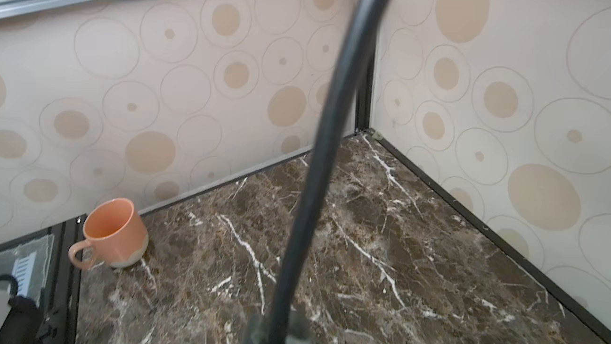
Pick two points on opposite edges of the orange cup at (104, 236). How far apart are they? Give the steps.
Physical span ≈ 10.9 cm
Edge pixels: (92, 212), (119, 267)
Span in the image = sqrt((119 - 92)^2 + (267 - 212)^2) = 61 px
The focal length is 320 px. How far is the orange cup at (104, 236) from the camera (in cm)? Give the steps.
Depth = focal length * physical span / span in the image = 320 * 10.9 / 61 = 57.2 cm
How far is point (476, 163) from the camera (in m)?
0.600
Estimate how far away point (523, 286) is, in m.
0.499
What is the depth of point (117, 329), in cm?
51.8
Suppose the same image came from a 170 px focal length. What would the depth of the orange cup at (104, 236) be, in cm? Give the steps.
Depth = focal length * physical span / span in the image = 170 * 10.9 / 61 = 30.4 cm
